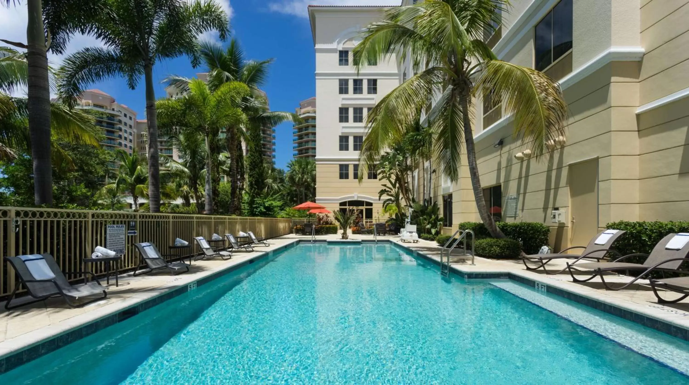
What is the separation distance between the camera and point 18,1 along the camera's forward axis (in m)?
7.73

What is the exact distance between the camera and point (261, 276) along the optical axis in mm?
9234

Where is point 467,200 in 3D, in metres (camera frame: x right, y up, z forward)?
(5.42, -0.35, 16.34)

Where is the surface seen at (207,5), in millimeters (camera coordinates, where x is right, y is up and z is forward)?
(-4712, 6424, 12688)

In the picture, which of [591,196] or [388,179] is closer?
[591,196]

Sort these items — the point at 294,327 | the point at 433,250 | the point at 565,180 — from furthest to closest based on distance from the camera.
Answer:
the point at 433,250 > the point at 565,180 > the point at 294,327

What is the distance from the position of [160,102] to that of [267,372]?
1491cm

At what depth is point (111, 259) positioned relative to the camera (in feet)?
19.8

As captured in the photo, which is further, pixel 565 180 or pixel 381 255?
pixel 381 255

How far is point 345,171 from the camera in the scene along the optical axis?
32.2m

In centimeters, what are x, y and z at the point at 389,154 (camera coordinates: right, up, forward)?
(271, 227, 2233)

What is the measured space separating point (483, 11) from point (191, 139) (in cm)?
1416

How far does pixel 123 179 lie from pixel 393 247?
28487mm

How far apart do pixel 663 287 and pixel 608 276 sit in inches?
115

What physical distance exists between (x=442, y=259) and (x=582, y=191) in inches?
152

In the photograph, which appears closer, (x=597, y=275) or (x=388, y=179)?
(x=597, y=275)

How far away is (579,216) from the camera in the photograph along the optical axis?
30.8ft

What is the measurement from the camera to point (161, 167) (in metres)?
36.1

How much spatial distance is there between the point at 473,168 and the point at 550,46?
14.7ft

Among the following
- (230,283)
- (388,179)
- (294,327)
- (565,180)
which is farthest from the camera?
(388,179)

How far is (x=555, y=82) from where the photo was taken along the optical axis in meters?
9.12

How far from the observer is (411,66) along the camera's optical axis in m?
25.7

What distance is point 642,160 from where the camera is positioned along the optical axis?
25.7ft
